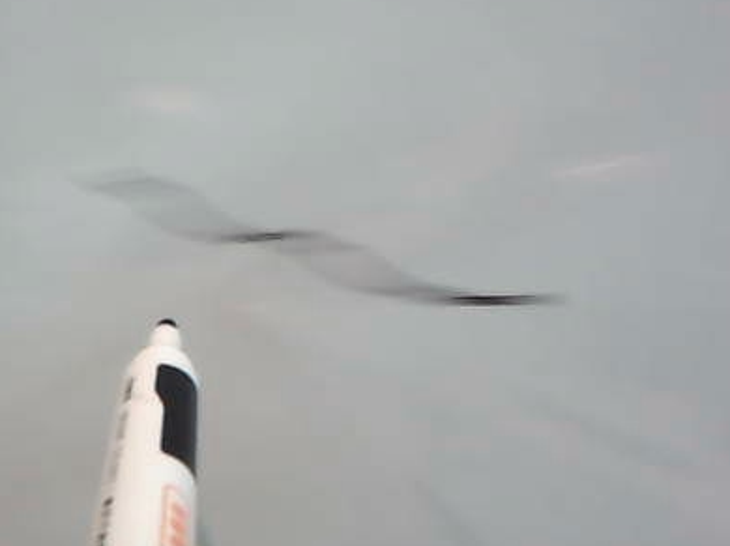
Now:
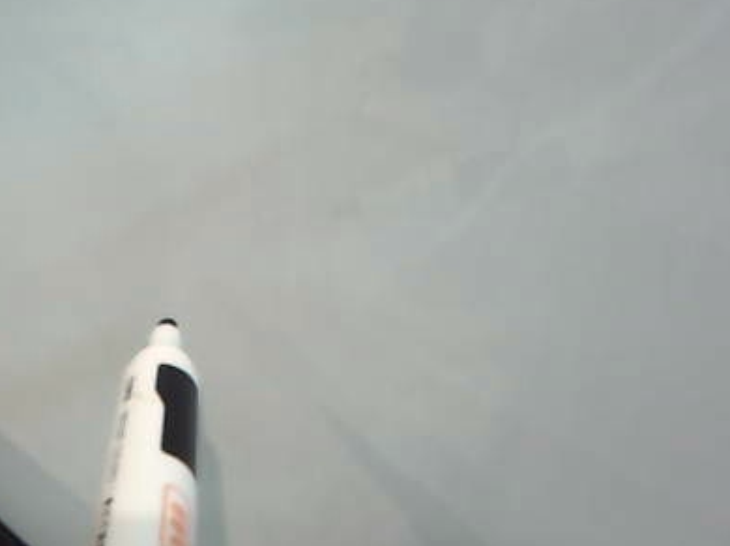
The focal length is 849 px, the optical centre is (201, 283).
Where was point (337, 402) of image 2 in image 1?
out of view
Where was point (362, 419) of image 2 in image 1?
out of view
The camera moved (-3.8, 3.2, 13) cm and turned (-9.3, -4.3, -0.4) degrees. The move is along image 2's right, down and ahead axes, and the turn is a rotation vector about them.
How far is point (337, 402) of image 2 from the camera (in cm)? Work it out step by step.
Match in image 1: out of view, so can't triangulate
Estimated depth ≈ 21.6 cm
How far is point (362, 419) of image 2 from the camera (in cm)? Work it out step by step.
Match in image 1: out of view, so can't triangulate
Estimated depth ≈ 21.2 cm
